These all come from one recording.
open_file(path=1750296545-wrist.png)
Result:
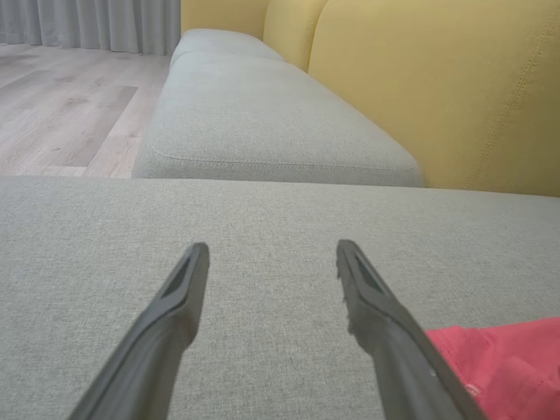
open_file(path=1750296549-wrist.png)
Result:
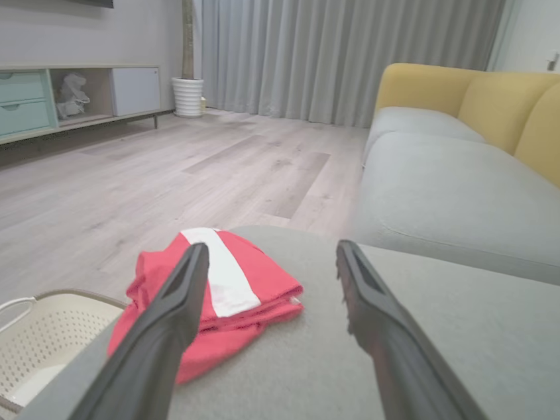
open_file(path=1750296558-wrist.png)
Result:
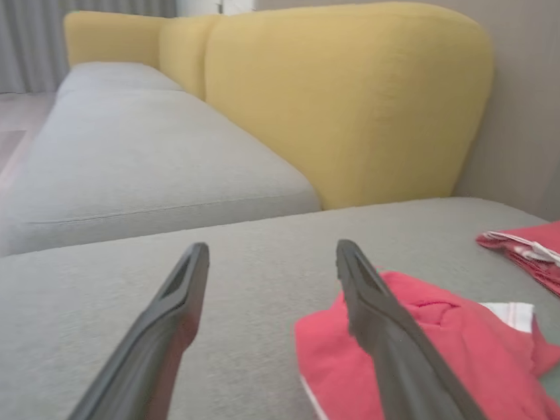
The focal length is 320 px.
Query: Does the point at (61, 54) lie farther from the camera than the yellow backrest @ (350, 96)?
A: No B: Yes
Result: B
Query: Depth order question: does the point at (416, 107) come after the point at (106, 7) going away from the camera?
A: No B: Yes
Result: A
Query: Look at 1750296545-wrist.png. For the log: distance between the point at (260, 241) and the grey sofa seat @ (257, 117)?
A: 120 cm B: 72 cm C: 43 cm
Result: C
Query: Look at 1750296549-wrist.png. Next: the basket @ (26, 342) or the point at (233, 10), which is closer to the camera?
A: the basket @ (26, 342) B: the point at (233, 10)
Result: A
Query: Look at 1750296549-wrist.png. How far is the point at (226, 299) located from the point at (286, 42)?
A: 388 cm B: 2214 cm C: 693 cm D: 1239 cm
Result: A
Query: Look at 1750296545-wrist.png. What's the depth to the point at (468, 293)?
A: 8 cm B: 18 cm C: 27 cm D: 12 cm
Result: C
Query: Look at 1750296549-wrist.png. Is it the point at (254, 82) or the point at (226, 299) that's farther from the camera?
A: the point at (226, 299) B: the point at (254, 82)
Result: B
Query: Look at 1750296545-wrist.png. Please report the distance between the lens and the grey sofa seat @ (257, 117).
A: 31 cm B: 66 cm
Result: B
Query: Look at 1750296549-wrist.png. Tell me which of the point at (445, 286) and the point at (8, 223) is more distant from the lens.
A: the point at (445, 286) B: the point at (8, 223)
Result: B
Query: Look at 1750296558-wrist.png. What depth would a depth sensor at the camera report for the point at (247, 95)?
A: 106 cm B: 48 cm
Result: A
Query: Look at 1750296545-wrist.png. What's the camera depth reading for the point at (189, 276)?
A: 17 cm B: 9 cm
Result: B
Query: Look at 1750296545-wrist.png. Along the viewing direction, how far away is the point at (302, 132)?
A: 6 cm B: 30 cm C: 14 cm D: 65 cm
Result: D
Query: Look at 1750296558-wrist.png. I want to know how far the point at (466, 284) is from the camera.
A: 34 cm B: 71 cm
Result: A
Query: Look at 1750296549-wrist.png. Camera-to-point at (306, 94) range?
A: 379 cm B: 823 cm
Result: A
